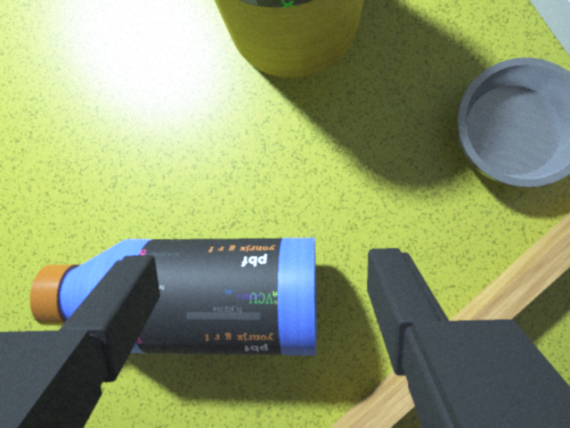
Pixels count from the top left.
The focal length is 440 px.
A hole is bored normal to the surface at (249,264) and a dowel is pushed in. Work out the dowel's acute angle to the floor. 56 degrees
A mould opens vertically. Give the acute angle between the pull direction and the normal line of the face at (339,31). 89 degrees
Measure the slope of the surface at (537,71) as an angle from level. 79 degrees
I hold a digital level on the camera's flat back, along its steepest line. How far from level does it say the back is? 7 degrees
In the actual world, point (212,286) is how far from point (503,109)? 174 millimeters
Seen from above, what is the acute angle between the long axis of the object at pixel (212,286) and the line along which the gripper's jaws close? 1 degree
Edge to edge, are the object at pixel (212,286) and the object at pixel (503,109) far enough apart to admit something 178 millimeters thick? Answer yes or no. no
